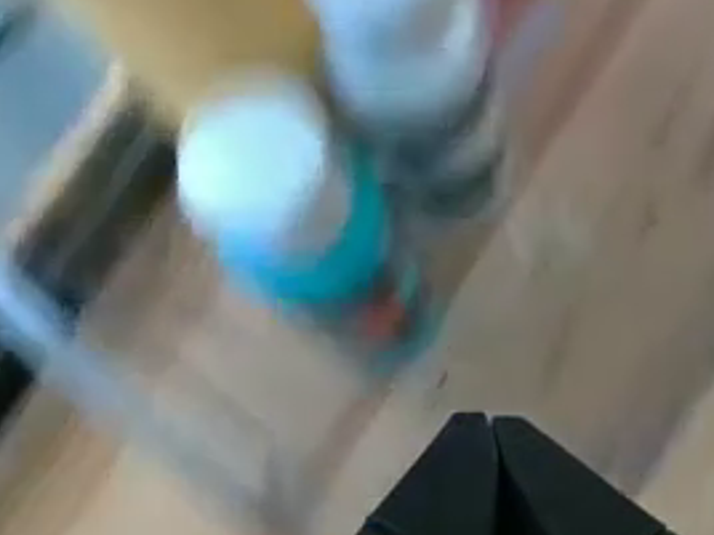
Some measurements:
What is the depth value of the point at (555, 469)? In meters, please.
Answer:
0.086 meters
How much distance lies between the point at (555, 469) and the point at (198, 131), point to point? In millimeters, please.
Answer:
95 millimeters
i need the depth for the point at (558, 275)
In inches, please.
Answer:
9.2 inches
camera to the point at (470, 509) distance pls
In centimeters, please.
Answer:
7.7 centimeters
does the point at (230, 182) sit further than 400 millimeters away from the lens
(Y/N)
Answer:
N
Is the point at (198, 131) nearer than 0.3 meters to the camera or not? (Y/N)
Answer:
Y
